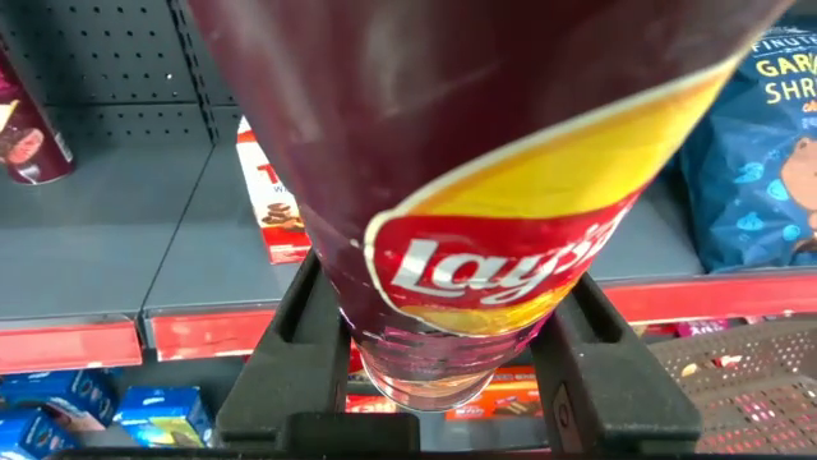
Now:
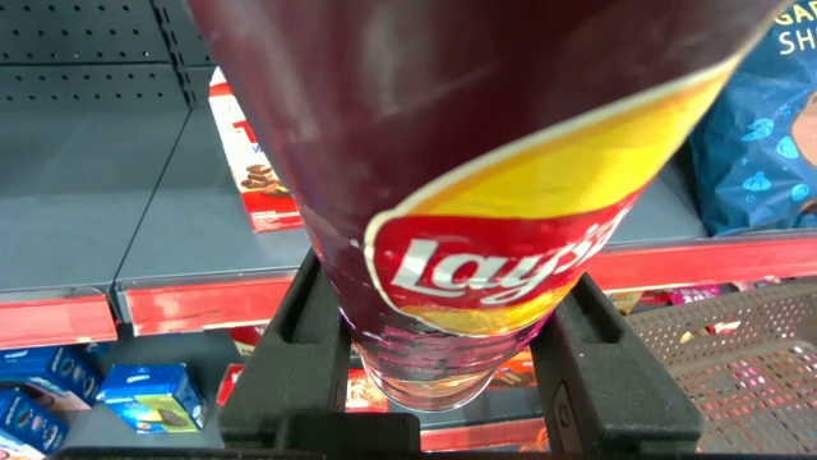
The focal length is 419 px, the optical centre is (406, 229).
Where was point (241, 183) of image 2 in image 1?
[262, 219]
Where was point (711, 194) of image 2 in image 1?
[707, 233]
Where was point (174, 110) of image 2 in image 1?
[198, 146]
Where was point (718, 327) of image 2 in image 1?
[724, 360]
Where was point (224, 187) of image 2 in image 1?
[243, 219]
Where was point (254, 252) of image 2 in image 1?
[272, 283]
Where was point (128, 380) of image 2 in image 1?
[144, 402]
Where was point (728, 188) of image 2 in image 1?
[722, 227]
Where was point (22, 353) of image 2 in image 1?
[45, 374]
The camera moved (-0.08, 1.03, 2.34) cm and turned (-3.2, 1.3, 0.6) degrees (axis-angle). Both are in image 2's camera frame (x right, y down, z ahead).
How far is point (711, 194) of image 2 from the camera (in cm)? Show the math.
Match in image 1: (707, 233)
Lens distortion: small
With the camera's turn undone = (707, 233) rotated by (3.2, -1.3, -0.6) degrees = (693, 207)
Disparity in x = 693 - 711 = -18 px
Pixels from centre = 693 - 406 = 287 px
Depth = (focal length * move right - pixels from centre * move ahead) / disparity = (419 * (-0.08) - 287 * 2.34) / (-18) = (-33.52 - 671.58) / (-18) = -705.1 / (-18) = 39.2 cm
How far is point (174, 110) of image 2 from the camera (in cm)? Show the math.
Match in image 1: (198, 146)
Lens distortion: small
With the camera's turn undone = (198, 146) rotated by (3.2, -1.3, -0.6) degrees = (182, 123)
Disparity in y = 123 - 110 = 13 px
Pixels from centre = 123 - 229 = -106 px
Depth = (focal length * move down - pixels from centre * move ahead) / disparity = (419 * 1.03 - (-106) * 2.34) / 13 = (431.57 - (-248.04)) / 13 = 679.61 / 13 = 52.3 cm
